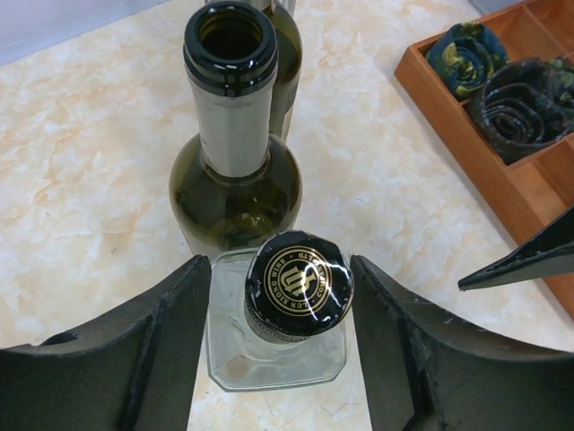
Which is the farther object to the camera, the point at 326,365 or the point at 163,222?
the point at 163,222

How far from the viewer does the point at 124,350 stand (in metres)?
0.068

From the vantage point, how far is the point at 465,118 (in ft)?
1.341

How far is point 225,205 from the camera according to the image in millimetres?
186

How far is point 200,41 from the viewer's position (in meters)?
0.113

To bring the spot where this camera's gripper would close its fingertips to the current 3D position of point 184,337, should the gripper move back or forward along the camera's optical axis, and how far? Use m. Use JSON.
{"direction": "back", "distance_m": 0.042}

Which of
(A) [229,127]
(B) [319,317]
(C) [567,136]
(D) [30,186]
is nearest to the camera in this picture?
(B) [319,317]

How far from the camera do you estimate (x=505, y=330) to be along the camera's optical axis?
1.270ft

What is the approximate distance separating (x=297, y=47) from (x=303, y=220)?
198mm

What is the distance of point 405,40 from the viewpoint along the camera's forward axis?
0.502 meters

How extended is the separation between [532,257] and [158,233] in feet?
1.034

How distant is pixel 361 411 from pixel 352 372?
1.35 inches

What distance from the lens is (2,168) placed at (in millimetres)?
391

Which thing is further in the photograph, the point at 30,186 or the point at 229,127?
the point at 30,186

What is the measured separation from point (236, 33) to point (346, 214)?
0.310 meters

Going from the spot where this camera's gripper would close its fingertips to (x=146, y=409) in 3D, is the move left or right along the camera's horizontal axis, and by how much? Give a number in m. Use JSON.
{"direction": "left", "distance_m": 0.026}

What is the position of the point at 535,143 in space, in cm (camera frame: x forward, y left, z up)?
(39.8, -25.4, 7.4)

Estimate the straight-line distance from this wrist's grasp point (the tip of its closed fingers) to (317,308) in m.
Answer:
0.052

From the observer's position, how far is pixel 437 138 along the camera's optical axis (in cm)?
45.6

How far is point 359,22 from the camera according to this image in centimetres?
50.5

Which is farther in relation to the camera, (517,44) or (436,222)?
(517,44)

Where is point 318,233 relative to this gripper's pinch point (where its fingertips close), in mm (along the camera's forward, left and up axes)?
(253, -36, 0)

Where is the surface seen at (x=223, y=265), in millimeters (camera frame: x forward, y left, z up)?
(191, 31, -25)

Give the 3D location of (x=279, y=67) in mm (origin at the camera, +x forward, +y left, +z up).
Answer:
(235, 5, 90)

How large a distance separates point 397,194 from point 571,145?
0.612 ft

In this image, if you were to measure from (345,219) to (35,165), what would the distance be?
0.329 meters

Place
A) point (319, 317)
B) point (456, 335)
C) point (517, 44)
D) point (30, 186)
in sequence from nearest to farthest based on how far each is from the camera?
1. point (456, 335)
2. point (319, 317)
3. point (30, 186)
4. point (517, 44)
